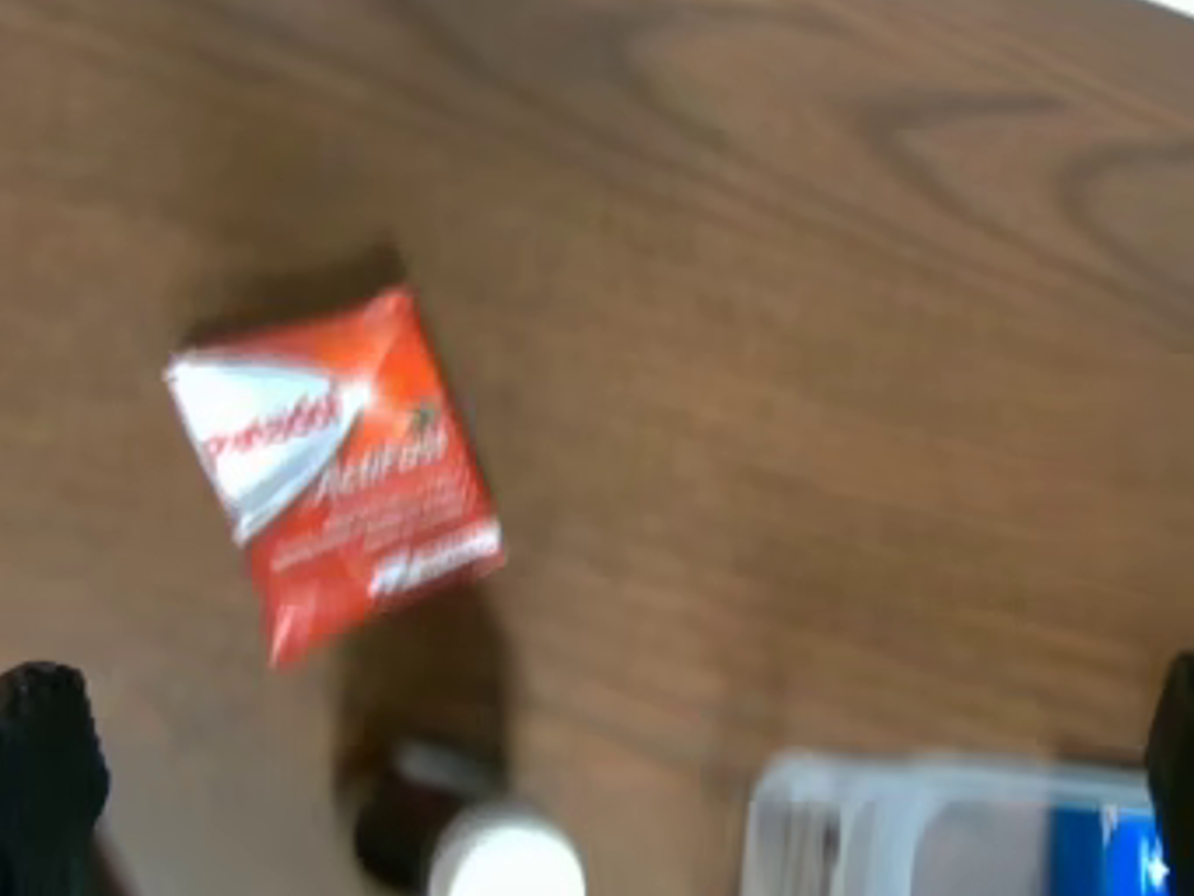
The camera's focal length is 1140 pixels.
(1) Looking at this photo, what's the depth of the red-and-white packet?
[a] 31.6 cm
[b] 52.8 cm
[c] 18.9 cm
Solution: [a]
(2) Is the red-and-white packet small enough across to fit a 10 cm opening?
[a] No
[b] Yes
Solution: [b]
